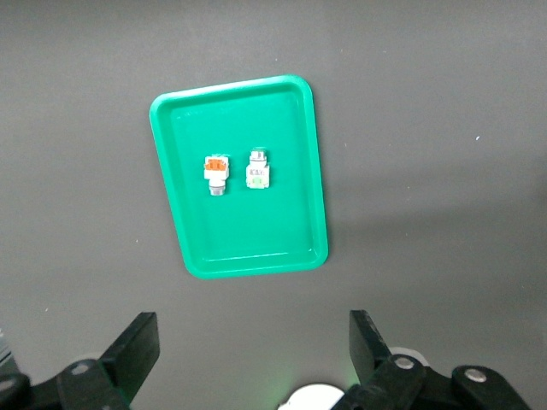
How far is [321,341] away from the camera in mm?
671

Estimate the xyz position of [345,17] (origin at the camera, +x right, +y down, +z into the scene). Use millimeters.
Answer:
(105, -289, 497)

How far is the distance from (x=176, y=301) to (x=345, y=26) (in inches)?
22.91

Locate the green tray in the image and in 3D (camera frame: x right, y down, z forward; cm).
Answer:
(255, 119), at (-3.3, -14.9, 55.1)

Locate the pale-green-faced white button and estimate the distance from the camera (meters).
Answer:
(257, 172), 0.548 meters

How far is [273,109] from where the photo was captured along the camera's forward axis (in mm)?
544

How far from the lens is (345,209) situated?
586 mm

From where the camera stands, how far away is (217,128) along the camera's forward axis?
0.56m

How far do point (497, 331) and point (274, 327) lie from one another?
1.418 feet

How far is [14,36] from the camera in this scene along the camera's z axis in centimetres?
53.9

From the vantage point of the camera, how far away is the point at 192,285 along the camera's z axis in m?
0.65

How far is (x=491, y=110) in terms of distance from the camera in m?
0.52

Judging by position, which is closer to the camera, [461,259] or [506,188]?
[506,188]

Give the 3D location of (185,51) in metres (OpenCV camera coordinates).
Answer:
(-0.146, -0.252, 0.527)

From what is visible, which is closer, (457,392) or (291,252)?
(457,392)

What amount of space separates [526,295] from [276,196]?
50.0 cm

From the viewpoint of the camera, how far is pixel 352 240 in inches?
23.69

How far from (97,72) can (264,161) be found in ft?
1.03
